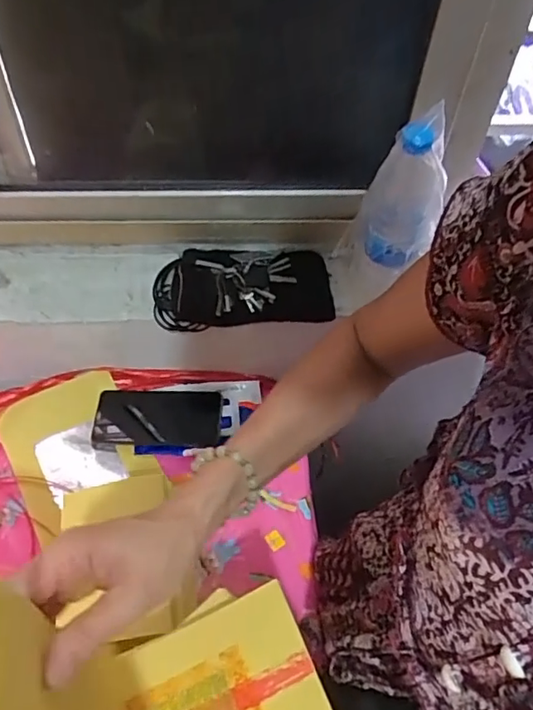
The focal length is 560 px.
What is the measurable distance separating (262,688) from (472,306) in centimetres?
30.1

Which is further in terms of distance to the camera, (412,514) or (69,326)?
(69,326)

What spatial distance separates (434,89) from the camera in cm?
57.5

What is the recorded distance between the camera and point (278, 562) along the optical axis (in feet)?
2.132

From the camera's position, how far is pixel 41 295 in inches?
27.74

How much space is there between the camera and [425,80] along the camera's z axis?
56.1 cm

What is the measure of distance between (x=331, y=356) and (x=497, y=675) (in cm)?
22.7

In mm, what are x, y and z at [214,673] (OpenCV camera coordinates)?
(-39, 235, 415)

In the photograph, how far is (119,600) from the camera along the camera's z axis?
0.298 m

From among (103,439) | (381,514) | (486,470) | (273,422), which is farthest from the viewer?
(103,439)

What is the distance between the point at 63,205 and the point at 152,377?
0.250 m

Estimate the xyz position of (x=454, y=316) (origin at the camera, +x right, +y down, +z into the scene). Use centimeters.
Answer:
(11.4, -2.4, 34.7)

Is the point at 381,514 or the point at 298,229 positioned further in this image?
the point at 298,229

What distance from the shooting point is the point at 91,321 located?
68.9 cm

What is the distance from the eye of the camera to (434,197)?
0.586 meters

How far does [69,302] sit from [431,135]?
1.502 ft

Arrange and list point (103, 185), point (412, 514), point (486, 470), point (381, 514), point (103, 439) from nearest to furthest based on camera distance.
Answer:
point (486, 470)
point (412, 514)
point (381, 514)
point (103, 185)
point (103, 439)

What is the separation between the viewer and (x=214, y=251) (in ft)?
2.362

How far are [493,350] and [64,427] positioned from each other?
0.597 m

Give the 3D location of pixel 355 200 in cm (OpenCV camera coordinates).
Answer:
(10.6, -18.7, 68.2)

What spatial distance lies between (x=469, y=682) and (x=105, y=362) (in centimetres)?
58.7

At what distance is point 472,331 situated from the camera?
1.142 feet

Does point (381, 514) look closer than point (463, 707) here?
No
